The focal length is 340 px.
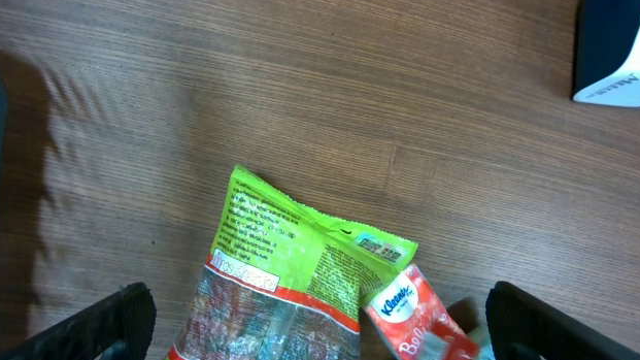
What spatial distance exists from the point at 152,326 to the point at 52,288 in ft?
0.66

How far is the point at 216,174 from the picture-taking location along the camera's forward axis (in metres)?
0.26

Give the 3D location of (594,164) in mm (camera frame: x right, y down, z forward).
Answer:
(254, -14, 305)

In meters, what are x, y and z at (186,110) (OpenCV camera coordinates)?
(-0.101, -0.052, 0.253)

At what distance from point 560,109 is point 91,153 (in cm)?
39.2

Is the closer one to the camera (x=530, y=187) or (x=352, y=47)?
(x=352, y=47)

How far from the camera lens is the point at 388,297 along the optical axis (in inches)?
9.53

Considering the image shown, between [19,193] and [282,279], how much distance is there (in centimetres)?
19.6

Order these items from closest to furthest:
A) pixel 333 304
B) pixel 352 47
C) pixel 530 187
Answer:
pixel 333 304
pixel 352 47
pixel 530 187

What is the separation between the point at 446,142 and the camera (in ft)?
0.93

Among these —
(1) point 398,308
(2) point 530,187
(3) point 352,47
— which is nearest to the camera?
(1) point 398,308

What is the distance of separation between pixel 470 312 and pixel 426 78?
202 mm

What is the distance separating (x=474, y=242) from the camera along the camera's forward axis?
0.28 metres

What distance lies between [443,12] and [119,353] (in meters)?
0.32

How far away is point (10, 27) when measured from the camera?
237mm

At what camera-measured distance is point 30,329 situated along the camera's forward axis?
23.3 cm

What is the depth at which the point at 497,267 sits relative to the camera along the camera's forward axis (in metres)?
0.29

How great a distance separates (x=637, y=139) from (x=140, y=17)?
1.470ft

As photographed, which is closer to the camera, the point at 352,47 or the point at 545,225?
the point at 352,47

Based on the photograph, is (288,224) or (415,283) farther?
(415,283)

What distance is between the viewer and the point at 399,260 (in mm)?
246

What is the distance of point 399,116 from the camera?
0.28m

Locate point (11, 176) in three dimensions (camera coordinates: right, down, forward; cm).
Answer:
(-21.6, -0.2, 23.4)
